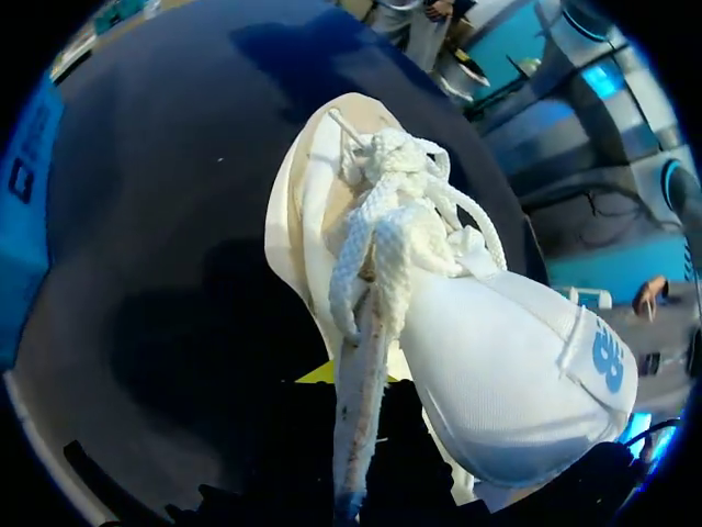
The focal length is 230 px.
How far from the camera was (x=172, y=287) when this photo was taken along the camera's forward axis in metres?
0.15

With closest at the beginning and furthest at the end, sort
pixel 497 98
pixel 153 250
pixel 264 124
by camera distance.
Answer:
pixel 153 250 < pixel 264 124 < pixel 497 98

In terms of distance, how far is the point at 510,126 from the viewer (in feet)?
1.54

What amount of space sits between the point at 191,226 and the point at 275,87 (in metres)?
0.19

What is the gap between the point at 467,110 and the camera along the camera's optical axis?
0.81 metres

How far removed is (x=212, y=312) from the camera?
0.516 feet

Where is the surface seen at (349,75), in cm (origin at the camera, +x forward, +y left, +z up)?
(24.2, -0.1, 27.2)

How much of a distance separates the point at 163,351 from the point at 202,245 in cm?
9.6

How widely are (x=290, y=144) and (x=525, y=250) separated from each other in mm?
394

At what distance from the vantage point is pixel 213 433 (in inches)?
5.39

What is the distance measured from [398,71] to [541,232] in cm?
119.8

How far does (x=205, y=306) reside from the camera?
0.16 meters

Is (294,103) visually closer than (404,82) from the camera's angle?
Yes

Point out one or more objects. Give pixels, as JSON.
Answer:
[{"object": "shoe", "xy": [384, 253]}]

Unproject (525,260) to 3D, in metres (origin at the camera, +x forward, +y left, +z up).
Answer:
(0.312, -0.302, 0.014)

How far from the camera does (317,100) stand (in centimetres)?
21.7

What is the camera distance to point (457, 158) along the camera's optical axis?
0.924 feet

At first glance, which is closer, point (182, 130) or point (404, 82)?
point (182, 130)
